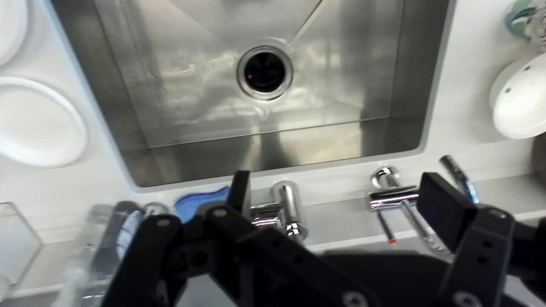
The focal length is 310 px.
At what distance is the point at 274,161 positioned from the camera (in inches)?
25.34

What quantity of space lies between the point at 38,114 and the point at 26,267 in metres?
0.285

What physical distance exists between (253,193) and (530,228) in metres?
0.521

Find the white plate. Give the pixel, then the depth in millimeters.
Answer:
(8, 30), 397 millimeters

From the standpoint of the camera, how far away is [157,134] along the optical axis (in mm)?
701

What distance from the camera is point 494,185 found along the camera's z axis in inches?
27.58

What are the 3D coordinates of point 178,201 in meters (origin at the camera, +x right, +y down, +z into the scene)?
(-0.181, 0.088, 0.581)

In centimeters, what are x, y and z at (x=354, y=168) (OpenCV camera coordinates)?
(15.5, 2.7, 61.4)

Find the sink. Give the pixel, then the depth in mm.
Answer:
[187,111], 684 mm

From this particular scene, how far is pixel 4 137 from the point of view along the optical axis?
478mm

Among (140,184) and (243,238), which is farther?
(140,184)

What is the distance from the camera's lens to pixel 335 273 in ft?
0.249

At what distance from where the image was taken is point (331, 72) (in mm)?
681

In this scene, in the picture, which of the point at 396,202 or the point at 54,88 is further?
the point at 396,202

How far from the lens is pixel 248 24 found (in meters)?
0.604

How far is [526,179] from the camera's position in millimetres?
708

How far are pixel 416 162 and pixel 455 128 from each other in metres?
0.097

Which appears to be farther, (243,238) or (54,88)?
(54,88)

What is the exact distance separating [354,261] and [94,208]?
0.601m
